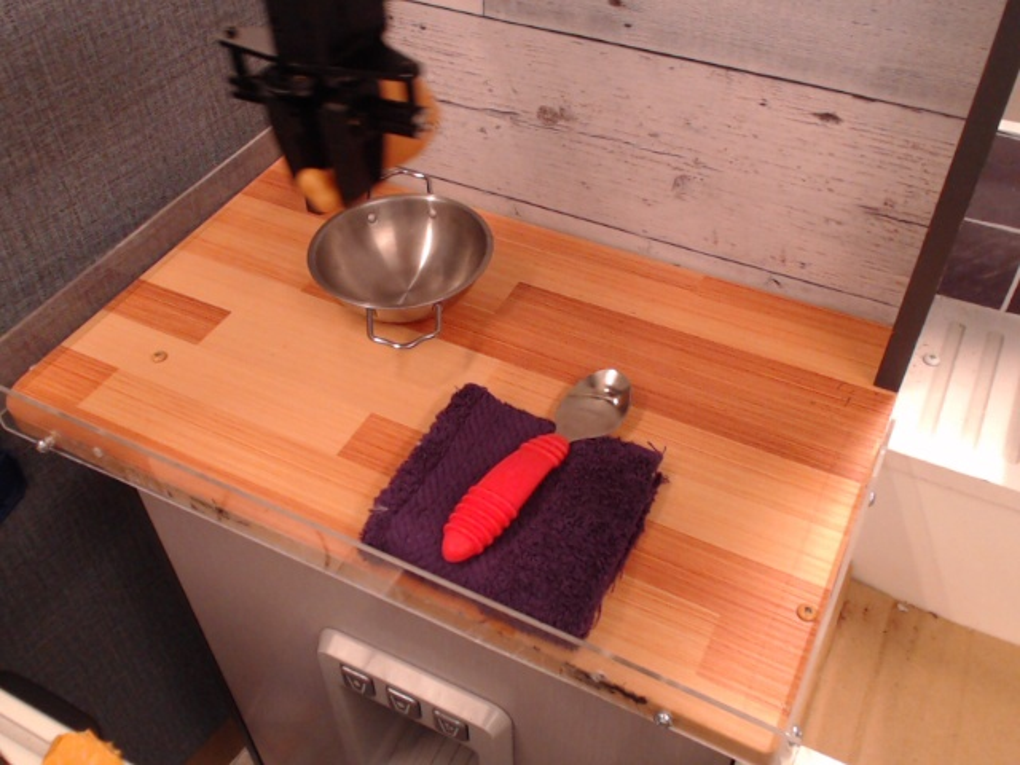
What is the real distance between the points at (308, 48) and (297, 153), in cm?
5.3
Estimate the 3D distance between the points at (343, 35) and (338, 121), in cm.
3.4
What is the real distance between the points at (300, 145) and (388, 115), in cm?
5.2
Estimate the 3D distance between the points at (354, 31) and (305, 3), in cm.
2.9
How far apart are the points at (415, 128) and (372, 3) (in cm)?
5.8
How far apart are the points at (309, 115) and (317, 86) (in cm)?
1.3
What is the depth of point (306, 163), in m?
0.442
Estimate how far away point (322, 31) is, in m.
0.387
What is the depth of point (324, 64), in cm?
39.6
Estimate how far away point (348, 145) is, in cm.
41.4
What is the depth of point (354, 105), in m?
0.403
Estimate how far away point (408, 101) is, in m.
0.398
